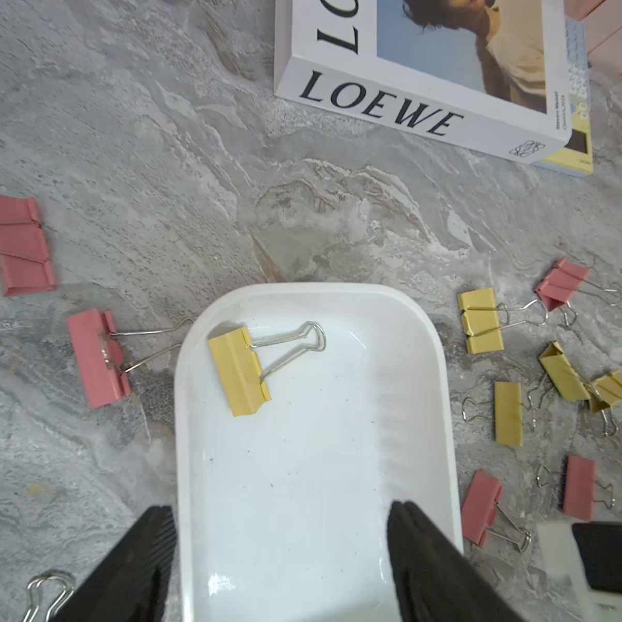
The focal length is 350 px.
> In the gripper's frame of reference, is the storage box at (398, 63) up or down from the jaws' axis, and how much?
Up: 12.9 centimetres.
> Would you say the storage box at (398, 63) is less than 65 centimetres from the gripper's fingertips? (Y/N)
Y.
